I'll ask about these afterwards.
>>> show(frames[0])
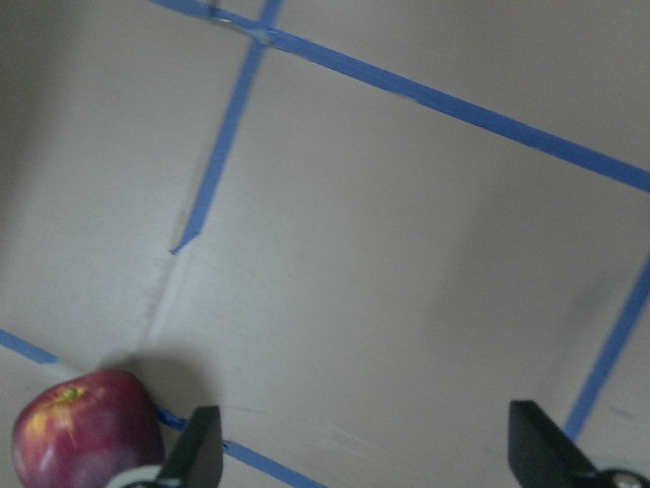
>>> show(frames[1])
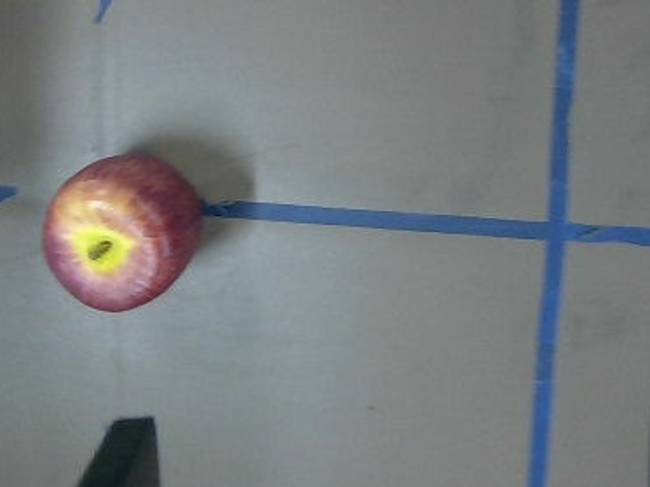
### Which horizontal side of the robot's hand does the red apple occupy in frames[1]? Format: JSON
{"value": "left"}

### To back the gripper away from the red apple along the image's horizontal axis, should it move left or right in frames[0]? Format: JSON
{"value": "right"}

